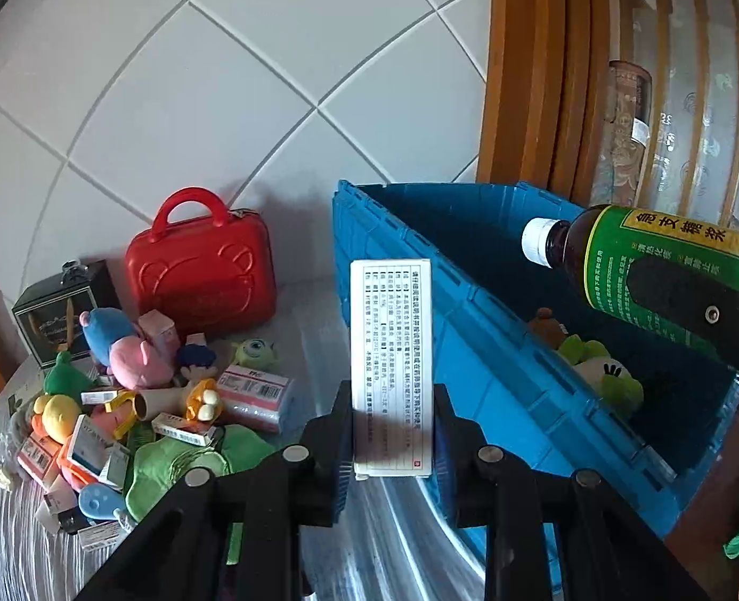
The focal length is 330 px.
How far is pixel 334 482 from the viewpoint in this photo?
0.239 feet

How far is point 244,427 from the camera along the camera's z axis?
0.38 metres

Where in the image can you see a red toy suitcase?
(202, 273)

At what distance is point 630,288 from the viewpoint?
10.1cm

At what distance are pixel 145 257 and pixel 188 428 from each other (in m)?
0.29

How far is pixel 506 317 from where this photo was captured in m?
0.19

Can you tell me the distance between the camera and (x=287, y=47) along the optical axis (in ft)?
1.64

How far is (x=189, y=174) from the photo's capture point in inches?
21.81

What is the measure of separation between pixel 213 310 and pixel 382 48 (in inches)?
25.60

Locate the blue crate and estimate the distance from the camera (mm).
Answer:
[497, 353], 193 mm

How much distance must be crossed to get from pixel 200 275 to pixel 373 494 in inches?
17.07

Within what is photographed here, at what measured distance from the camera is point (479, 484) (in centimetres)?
6.9

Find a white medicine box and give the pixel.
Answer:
[391, 359]

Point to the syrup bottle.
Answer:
(673,263)

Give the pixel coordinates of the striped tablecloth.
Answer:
[13, 551]

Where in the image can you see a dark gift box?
(58,311)

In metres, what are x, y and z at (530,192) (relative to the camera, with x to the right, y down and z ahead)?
(0.307, -0.211, 0.554)

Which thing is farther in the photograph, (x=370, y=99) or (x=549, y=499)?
(x=370, y=99)

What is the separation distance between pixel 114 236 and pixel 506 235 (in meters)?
0.83

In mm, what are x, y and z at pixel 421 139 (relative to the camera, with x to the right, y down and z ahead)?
(123, -400, 739)

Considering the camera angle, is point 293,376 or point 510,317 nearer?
point 510,317

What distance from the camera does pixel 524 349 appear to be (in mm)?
177

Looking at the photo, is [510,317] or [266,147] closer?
[510,317]
